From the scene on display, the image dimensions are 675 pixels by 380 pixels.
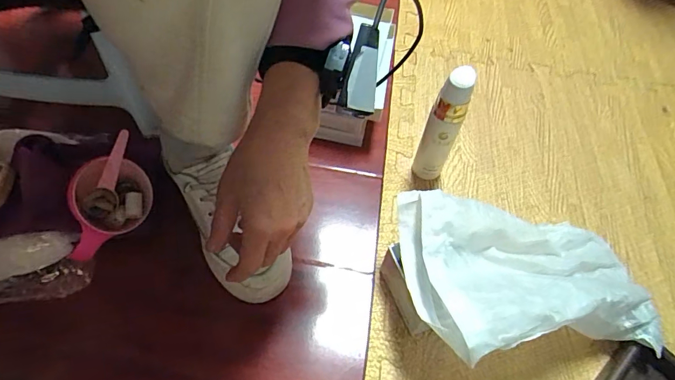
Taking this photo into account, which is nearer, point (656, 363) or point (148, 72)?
point (148, 72)

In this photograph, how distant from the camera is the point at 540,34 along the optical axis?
0.772 m

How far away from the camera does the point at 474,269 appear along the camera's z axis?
43.0cm

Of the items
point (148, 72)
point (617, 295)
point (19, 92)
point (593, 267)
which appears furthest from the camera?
point (19, 92)

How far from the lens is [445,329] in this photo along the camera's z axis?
0.393 metres

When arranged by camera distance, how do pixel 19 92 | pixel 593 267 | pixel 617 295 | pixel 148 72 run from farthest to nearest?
1. pixel 19 92
2. pixel 593 267
3. pixel 617 295
4. pixel 148 72

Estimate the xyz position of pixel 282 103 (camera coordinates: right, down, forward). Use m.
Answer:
(-0.042, -0.067, 0.335)

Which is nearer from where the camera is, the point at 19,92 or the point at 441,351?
the point at 441,351

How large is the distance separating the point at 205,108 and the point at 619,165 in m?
0.567

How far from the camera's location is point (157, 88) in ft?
1.224

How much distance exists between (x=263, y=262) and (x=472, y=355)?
0.195 m

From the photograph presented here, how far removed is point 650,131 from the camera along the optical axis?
638 mm

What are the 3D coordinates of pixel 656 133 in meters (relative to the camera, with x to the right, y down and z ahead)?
(0.470, -0.084, 0.637)

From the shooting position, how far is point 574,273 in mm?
464

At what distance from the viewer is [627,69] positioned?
73.7 centimetres

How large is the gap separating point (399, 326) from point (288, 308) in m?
0.127

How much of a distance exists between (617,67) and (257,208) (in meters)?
0.707

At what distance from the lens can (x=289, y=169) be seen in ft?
1.146

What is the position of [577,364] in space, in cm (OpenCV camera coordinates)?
(26.1, 18.9, 47.0)

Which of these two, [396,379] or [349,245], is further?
[349,245]

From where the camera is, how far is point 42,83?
1.809ft

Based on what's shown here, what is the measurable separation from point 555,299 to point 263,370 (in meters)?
0.297

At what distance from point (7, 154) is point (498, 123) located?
2.195ft
